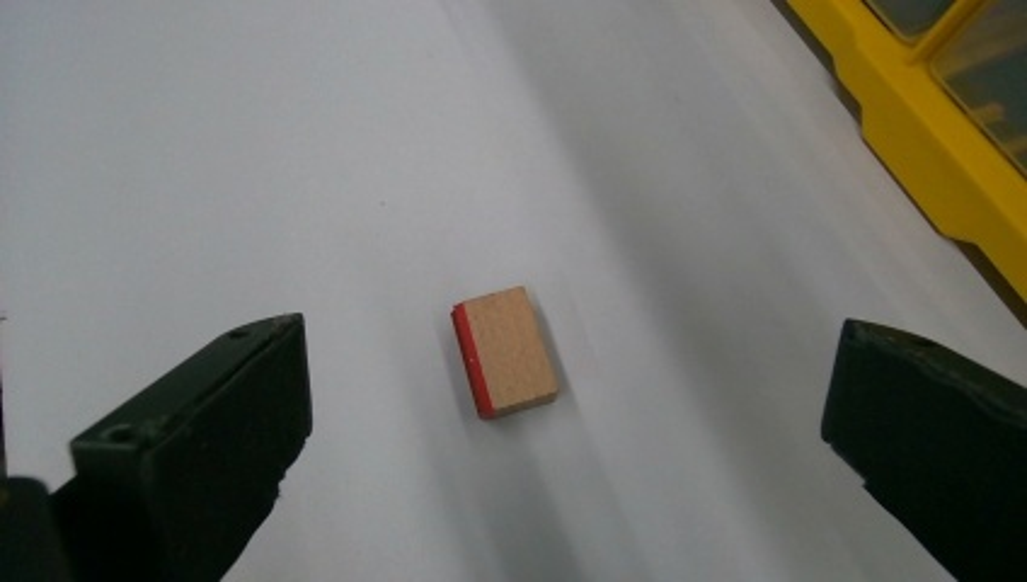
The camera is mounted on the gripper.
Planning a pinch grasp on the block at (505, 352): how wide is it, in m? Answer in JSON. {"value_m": 0.025}
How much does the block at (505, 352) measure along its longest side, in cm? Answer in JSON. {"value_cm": 3.6}
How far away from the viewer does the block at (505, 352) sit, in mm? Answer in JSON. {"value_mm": 157}
